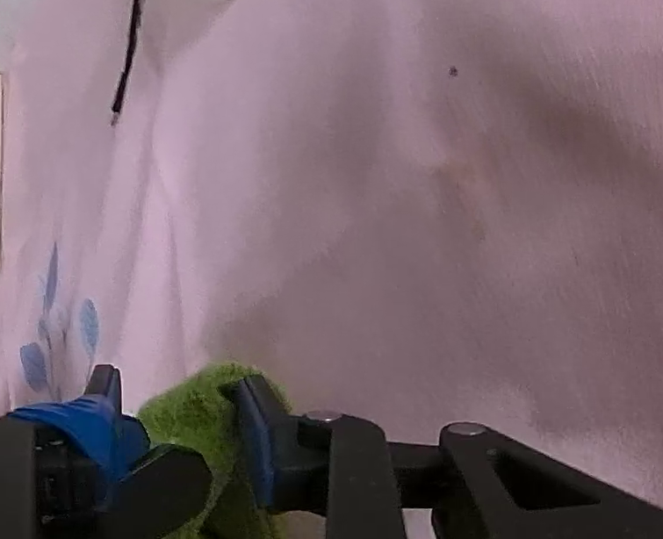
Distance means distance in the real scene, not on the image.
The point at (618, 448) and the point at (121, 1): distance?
Looks like 35.5 cm.
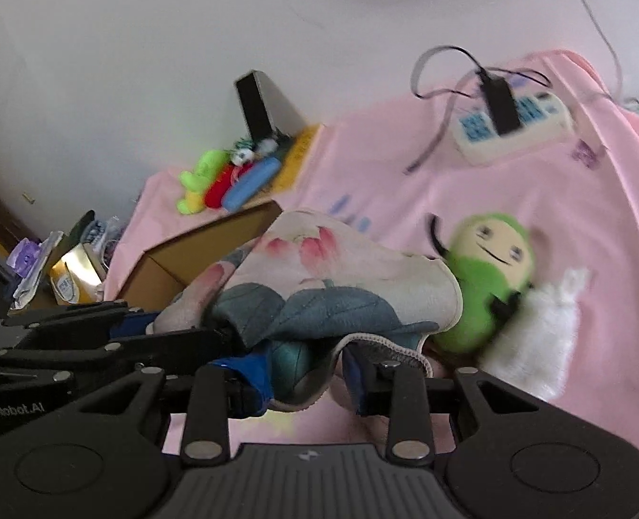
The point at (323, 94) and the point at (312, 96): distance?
Looks like 2.9 cm.
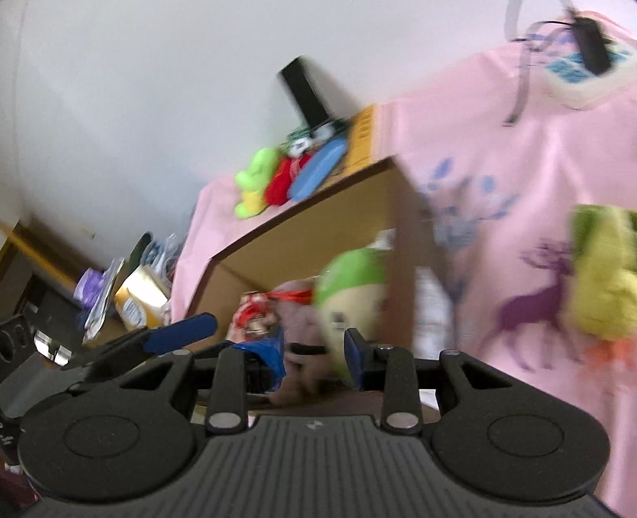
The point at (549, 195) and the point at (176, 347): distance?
Looks like 35.3 cm.
